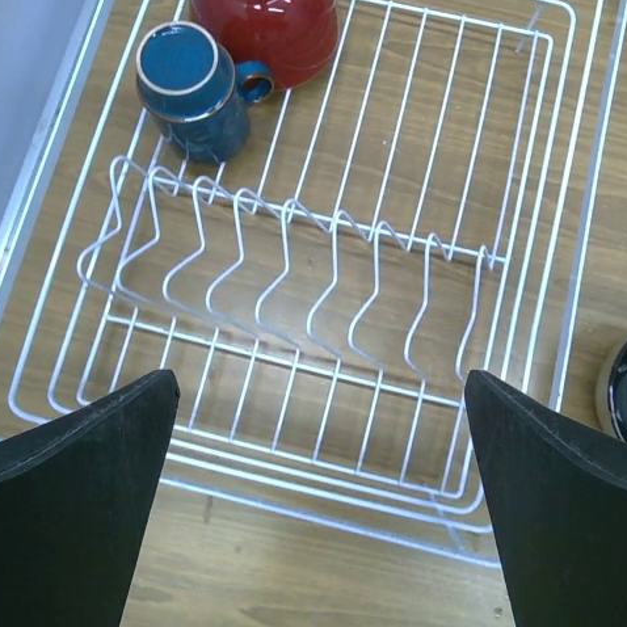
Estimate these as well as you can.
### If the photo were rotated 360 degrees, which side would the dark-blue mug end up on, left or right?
Left

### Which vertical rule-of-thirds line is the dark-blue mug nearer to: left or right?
Left

